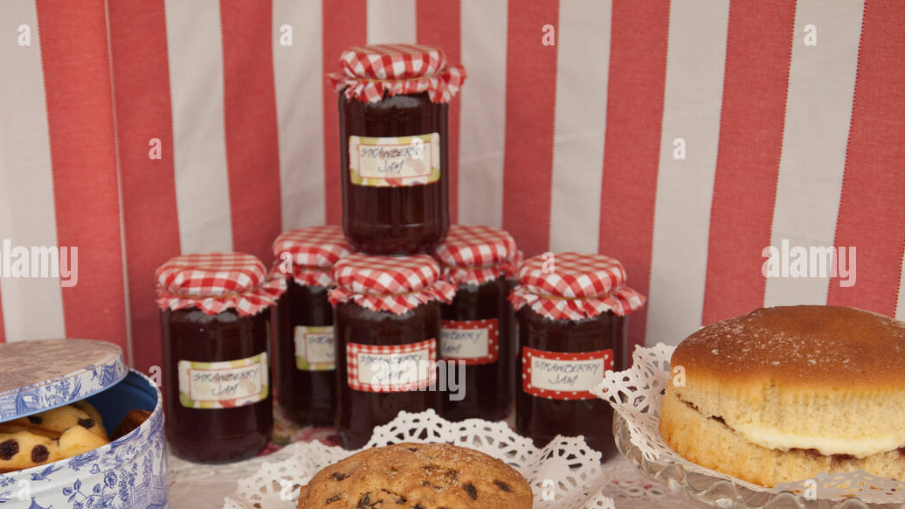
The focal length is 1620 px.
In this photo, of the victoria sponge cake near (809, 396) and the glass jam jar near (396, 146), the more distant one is the glass jam jar.
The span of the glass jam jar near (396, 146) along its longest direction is 14.4 cm.
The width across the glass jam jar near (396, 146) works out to 7.4 cm.
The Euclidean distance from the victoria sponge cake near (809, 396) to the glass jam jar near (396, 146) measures 35.7 cm.
